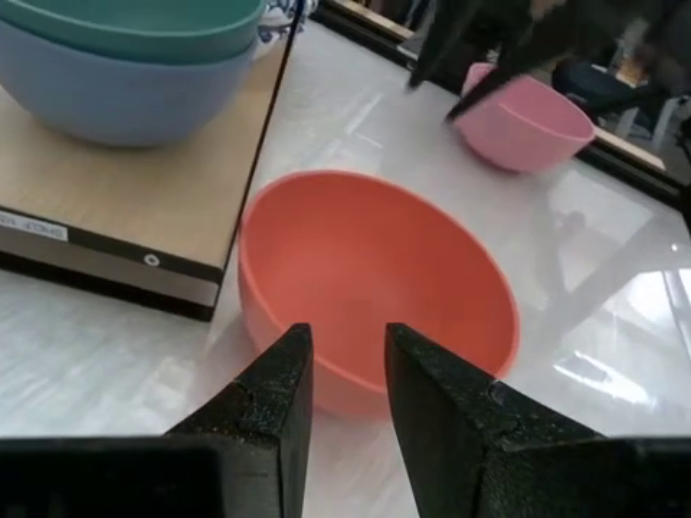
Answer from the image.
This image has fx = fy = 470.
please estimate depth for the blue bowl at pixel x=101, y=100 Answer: 21.5 cm.
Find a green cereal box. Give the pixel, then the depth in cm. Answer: There isn't a green cereal box in this view.
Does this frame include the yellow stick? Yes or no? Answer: No.
